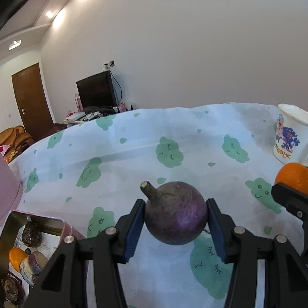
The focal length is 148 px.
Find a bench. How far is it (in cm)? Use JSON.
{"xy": [136, 149], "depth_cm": 25.3}
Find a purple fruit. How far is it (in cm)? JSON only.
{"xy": [176, 213], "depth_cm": 9.1}
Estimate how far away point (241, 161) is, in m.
0.235
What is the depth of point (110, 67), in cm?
128.4
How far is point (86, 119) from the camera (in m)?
1.492
